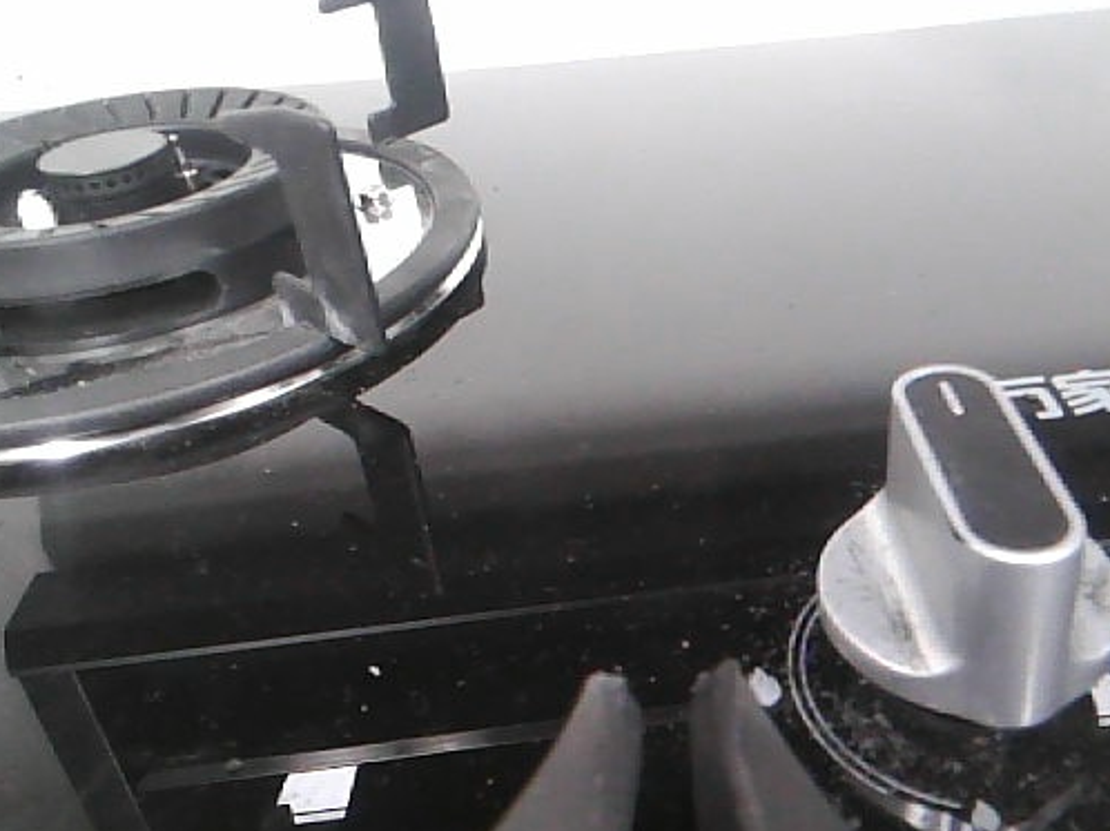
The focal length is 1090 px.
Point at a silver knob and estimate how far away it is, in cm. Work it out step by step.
Location: (975, 555)
Opposite edges: (887, 465), (1046, 720)
Size in the image = sqrt((1046 - 887)**2 + (720 - 465)**2) = 301 px
True size ~ 4.0 cm
Distance from the camera = focal length * true size / size in the image = 1090 * 4.0 / 301 = 14.5 cm
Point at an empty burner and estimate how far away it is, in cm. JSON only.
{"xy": [150, 243], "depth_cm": 25.7}
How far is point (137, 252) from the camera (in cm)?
25.6
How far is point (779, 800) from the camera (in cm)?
7.7
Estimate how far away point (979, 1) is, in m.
0.569
